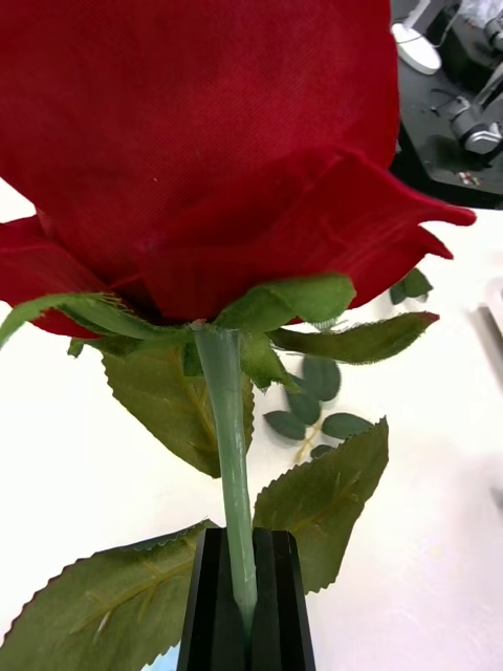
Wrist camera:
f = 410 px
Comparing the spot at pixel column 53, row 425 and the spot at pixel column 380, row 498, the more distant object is the spot at pixel column 380, row 498.
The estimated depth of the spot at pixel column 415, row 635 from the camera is 38.4 cm.
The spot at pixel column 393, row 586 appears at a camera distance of 39.5 cm.
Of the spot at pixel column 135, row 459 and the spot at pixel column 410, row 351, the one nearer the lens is the spot at pixel column 135, row 459.
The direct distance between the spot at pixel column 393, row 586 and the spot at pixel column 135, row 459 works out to 27.8 cm.
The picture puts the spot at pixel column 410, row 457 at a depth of 46.9 cm.
